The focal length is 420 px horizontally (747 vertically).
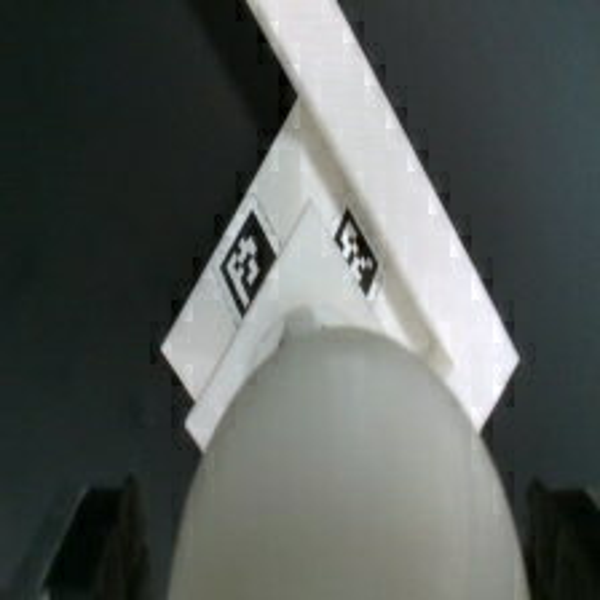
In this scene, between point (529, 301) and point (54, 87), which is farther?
point (529, 301)

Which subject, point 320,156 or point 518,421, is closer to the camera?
point 320,156

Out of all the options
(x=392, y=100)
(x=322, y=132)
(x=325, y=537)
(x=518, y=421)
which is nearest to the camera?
(x=325, y=537)

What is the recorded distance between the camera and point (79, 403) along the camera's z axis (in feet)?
0.631

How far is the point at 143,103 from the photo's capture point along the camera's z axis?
181mm

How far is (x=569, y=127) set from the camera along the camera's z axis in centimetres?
19.6

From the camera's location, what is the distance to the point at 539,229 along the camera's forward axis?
0.200m

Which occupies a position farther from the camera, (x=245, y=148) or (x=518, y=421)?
(x=518, y=421)

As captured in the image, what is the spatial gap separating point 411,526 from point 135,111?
158 mm

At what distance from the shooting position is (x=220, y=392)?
13.1 cm

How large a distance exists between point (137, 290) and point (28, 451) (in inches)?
2.60

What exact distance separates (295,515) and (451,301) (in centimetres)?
12.0

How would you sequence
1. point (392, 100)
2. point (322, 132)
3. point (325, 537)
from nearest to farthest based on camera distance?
point (325, 537) < point (322, 132) < point (392, 100)

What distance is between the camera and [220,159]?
0.610ft

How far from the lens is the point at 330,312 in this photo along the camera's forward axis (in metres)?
0.131

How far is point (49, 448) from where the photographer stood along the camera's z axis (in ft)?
0.635

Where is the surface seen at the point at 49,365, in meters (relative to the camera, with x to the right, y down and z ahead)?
(-0.114, 0.018, 0.190)

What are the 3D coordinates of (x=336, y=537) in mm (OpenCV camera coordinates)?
(5, 21, 67)

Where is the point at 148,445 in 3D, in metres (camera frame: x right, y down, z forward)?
(-0.072, 0.039, 0.197)

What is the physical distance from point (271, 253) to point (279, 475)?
0.347ft

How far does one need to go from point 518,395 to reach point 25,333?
9.03 inches

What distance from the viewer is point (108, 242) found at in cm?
18.6

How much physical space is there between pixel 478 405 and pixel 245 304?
0.325 feet
